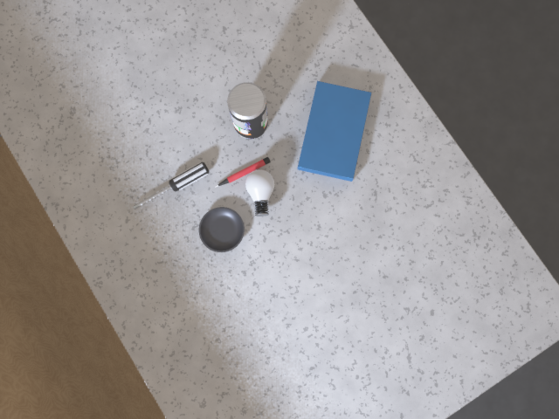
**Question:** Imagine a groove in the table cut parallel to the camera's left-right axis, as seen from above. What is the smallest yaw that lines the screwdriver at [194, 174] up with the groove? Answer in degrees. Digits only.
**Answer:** 30

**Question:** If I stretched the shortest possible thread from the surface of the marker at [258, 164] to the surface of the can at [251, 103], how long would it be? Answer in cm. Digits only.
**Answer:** 4.2

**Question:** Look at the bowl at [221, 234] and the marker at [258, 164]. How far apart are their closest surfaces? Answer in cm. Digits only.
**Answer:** 4.1

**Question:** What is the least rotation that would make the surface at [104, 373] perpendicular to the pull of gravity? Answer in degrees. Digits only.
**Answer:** 90

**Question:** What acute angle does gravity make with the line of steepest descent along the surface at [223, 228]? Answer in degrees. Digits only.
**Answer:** 90

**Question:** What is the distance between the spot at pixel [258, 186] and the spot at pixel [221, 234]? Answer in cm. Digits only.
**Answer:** 11.6

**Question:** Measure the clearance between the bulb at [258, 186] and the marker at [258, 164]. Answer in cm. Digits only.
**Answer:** 1.1

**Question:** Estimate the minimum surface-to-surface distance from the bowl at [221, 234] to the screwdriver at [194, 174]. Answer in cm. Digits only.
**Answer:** 6.1

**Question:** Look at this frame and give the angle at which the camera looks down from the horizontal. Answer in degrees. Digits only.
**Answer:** 81

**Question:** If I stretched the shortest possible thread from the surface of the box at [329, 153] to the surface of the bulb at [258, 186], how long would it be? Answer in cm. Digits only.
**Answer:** 5.0

